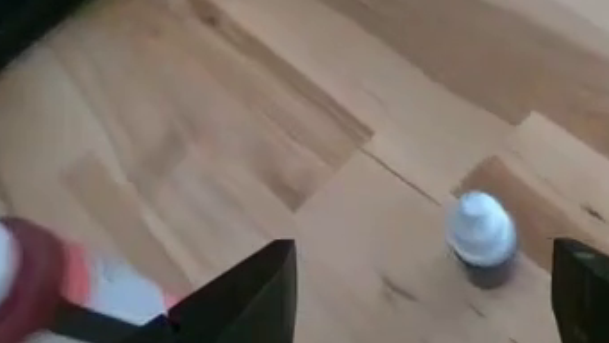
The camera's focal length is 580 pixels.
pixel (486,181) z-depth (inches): 7.7
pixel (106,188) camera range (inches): 9.9
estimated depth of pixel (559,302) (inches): 3.8
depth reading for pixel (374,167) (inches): 8.4
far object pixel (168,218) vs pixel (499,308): pixel (168,218)
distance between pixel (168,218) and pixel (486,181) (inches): 4.8
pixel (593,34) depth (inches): 8.1
